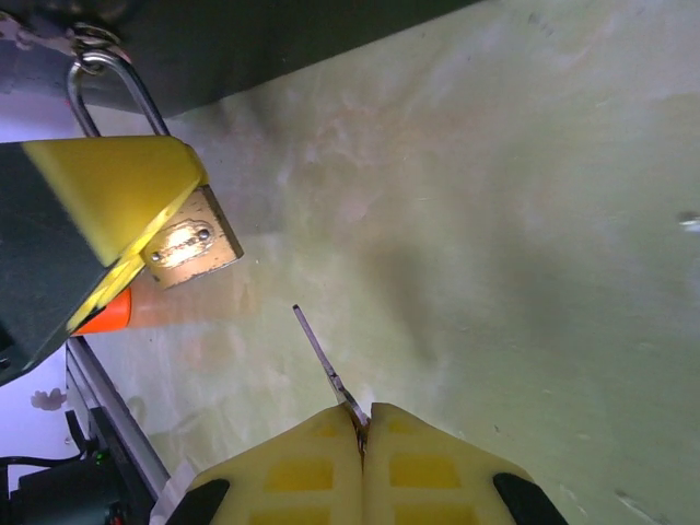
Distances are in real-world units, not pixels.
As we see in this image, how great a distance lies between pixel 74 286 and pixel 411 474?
0.10 meters

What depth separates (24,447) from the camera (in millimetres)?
576

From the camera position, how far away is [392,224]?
0.366ft

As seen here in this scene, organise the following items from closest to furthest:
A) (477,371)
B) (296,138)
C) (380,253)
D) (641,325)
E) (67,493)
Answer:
(641,325) < (477,371) < (380,253) < (296,138) < (67,493)

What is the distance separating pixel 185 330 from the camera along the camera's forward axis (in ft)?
0.76

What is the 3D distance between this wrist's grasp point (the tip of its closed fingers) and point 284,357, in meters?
0.07

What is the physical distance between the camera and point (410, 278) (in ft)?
0.35

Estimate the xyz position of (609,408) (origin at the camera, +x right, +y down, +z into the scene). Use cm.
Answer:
(4.5, 2.5, 7.3)

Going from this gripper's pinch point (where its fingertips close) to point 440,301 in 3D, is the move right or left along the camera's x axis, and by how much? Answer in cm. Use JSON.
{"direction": "right", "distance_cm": 1.9}

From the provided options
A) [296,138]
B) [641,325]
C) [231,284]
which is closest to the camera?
[641,325]

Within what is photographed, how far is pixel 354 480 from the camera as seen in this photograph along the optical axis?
63mm

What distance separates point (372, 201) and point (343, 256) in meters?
0.02

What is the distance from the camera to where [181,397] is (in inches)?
9.40

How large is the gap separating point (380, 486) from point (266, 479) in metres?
0.02

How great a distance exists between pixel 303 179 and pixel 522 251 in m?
0.08

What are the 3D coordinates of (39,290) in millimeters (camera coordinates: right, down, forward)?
(-80, 7, 107)

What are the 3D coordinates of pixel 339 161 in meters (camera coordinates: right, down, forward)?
(-0.004, -0.030, 0.127)

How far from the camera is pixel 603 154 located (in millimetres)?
73

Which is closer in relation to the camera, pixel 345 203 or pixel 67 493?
pixel 345 203

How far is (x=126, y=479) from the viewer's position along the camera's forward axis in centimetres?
31.4

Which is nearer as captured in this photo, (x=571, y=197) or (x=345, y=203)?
(x=571, y=197)

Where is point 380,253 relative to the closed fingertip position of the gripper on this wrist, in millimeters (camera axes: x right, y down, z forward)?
(6, -39, 22)

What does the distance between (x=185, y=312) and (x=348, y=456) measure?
0.18 metres

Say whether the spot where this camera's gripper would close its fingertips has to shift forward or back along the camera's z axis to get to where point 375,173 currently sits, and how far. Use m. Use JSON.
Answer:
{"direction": "forward", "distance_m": 0.023}

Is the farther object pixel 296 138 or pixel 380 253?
pixel 296 138

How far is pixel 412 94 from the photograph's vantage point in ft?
0.34

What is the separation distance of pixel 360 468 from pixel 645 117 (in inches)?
2.84
